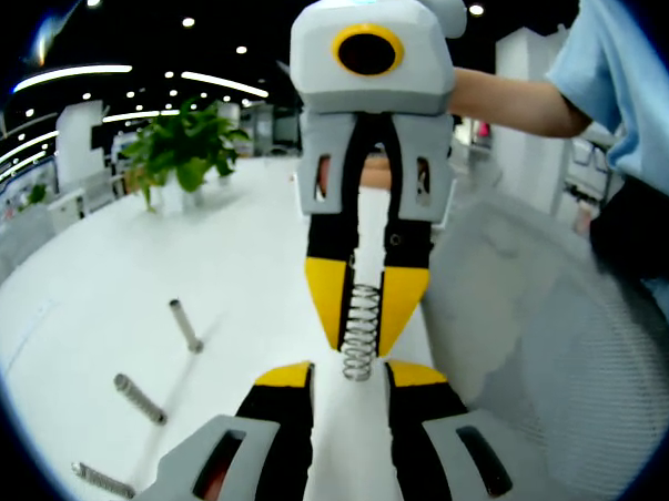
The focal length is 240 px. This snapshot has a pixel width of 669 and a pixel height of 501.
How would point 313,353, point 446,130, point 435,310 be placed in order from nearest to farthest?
point 446,130
point 313,353
point 435,310

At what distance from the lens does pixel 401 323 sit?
0.337ft

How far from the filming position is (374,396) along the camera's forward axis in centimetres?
15.9

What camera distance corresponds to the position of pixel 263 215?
0.505m

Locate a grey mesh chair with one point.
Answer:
(559,315)

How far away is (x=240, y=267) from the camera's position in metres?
0.317

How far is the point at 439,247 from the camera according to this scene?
0.965 feet

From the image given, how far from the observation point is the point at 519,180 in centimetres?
137.0

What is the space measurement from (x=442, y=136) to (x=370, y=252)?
27.7 centimetres

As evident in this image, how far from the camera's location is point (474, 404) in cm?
14.0

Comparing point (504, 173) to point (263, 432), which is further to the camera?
point (504, 173)

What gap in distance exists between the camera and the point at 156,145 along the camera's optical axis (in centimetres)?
39.8

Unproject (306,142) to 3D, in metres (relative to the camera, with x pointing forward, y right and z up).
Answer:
(0.118, -0.015, 0.059)

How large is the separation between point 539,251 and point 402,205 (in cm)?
16.5

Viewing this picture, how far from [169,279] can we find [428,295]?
1.160ft

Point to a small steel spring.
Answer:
[360,330]

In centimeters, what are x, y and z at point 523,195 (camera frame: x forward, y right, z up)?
(132.2, 141.0, 42.0)

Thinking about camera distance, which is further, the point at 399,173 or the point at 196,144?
the point at 196,144

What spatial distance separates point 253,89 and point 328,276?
577.8 cm
